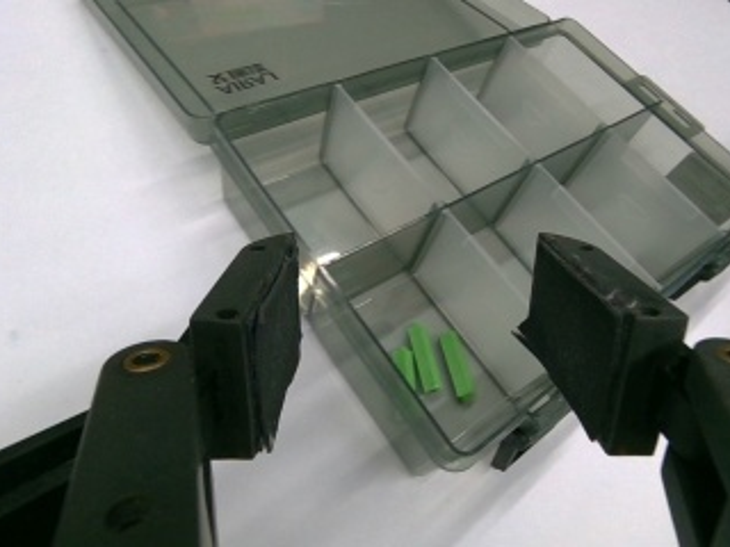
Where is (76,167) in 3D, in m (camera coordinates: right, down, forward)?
(-0.109, -0.040, 0.191)

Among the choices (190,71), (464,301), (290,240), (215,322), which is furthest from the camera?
(190,71)

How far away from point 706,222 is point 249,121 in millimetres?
178

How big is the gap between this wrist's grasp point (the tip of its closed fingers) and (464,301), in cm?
6.5

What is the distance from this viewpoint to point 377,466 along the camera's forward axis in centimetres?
15.6

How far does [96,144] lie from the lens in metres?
0.198

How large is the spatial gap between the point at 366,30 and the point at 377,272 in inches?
6.47

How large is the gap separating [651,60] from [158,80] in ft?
1.035

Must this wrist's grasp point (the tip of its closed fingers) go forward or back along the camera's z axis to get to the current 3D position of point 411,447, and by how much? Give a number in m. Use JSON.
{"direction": "forward", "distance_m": 0.036}

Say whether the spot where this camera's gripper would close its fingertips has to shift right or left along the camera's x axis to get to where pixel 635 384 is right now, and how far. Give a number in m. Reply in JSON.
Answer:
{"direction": "right", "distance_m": 0.029}

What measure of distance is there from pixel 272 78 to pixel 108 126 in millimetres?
69

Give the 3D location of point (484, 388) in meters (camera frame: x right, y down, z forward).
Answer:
(0.043, 0.041, 0.176)

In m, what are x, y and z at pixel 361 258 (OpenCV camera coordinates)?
(-0.001, -0.005, 0.157)

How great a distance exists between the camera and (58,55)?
0.218m

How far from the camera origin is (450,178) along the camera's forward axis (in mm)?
226

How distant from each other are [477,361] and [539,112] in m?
0.124

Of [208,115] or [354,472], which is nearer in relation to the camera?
[354,472]

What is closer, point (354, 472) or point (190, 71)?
point (354, 472)

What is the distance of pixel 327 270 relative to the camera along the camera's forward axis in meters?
0.146

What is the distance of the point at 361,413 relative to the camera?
0.164 metres

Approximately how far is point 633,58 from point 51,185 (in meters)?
0.345

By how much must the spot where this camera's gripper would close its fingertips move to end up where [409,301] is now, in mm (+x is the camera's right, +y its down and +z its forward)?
(3, 3, 75)

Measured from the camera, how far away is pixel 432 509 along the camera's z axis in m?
0.152

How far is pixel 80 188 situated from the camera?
7.36 inches

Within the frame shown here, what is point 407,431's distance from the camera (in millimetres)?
148

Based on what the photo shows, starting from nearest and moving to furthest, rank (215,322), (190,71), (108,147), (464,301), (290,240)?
(215,322), (290,240), (464,301), (108,147), (190,71)

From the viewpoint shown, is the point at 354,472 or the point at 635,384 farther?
the point at 354,472
